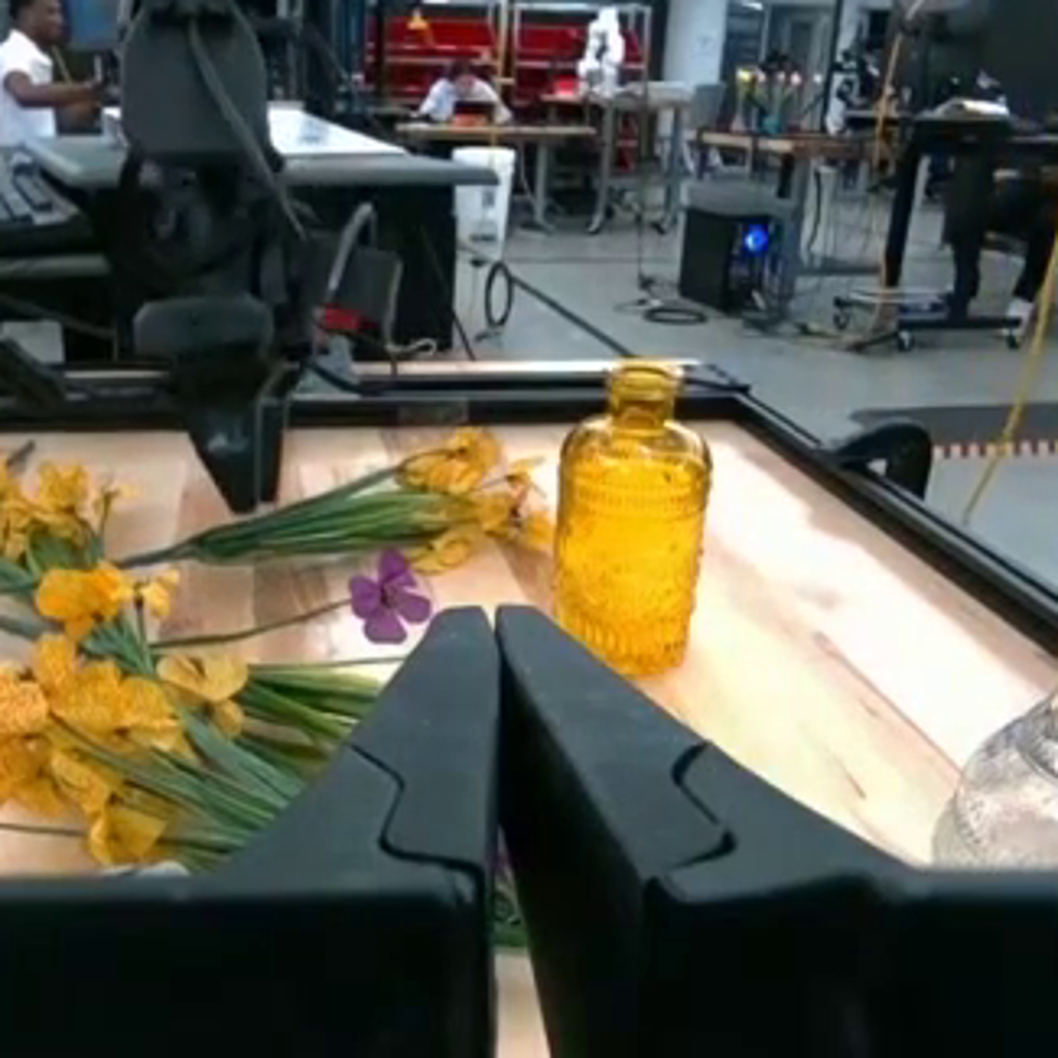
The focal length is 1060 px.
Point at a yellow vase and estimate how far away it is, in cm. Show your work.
Position in the image: (633, 457)
Edge pixels: (558, 511), (701, 525)
Span in the image = √((701 - 558)² + (525 - 511)²) = 144 px
Real span ≈ 6.1 cm
Distance from the camera = focal length × real span / span in the image = 1060 × 6.1 / 144 = 44.9 cm
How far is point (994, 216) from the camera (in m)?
4.012
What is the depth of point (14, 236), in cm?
99.4
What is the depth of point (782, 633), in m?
0.491
